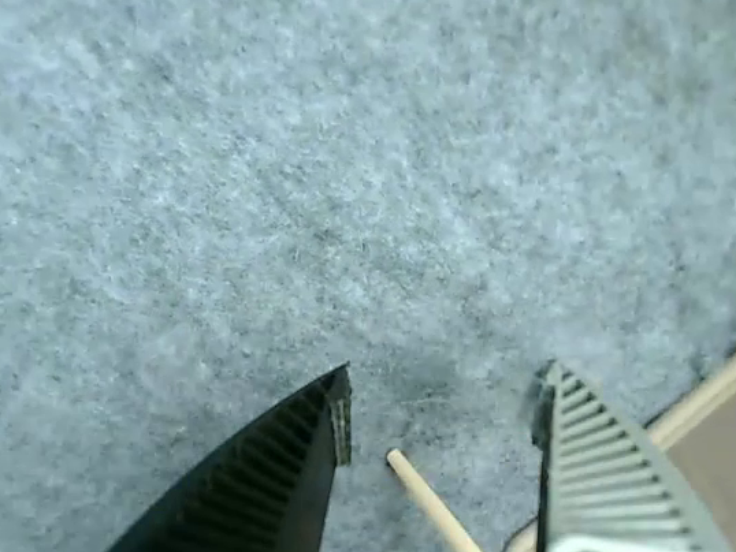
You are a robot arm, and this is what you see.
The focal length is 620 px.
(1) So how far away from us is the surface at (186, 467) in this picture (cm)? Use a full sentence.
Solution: The estimated depth of the surface at (186, 467) from the camera is 16.6 centimeters.
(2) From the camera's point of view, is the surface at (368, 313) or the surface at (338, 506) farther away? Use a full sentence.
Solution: Looking at the surface at (338, 506) and the surface at (368, 313), the one further back is the surface at (338, 506).
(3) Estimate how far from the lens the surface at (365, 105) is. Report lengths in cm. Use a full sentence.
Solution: The surface at (365, 105) has a depth from the camera of 13.2 centimeters.
